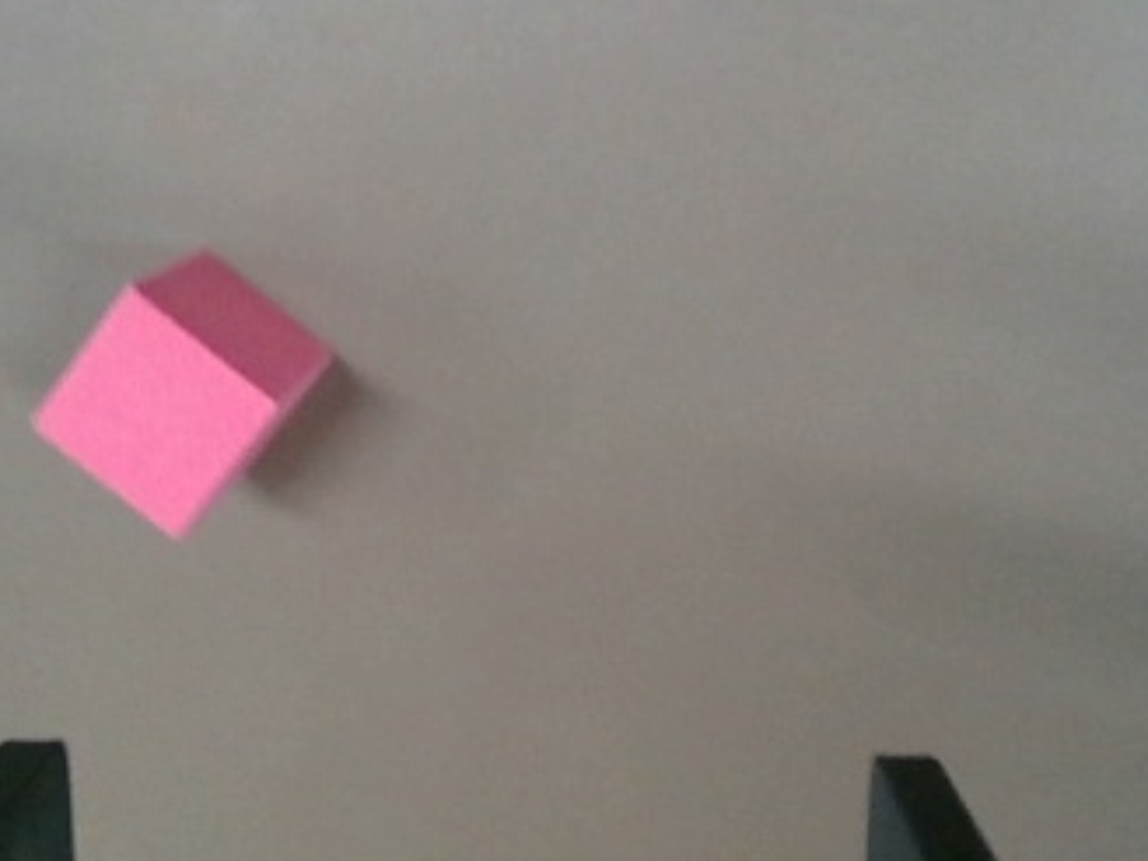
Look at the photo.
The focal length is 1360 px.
**Question:** gripper aperture needed for the pink block located at (x=190, y=369)? Round it.
**Answer:** roughly 3 inches

